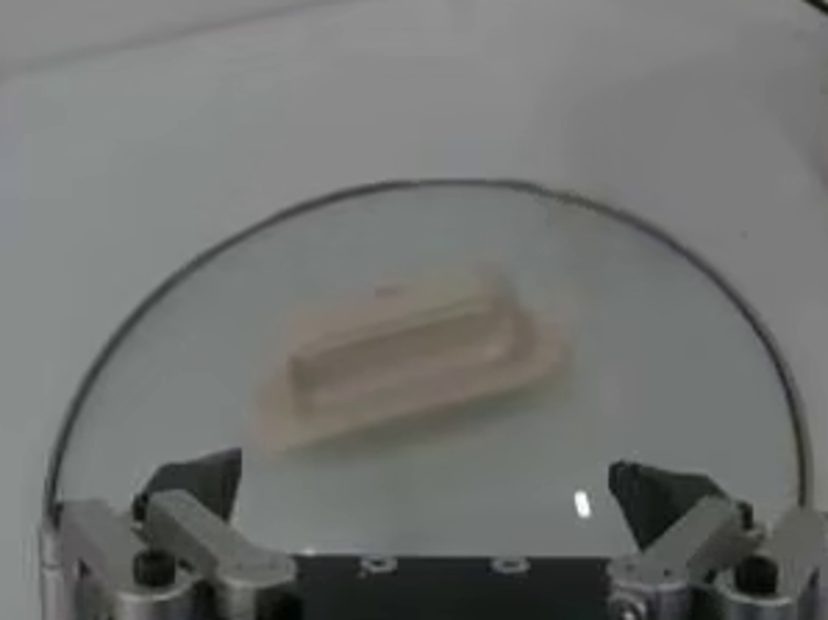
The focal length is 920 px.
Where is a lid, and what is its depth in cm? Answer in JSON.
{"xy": [501, 340], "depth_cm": 31.8}
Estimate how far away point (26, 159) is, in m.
0.518
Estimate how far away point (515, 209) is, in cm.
41.8
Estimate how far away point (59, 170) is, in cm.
50.3
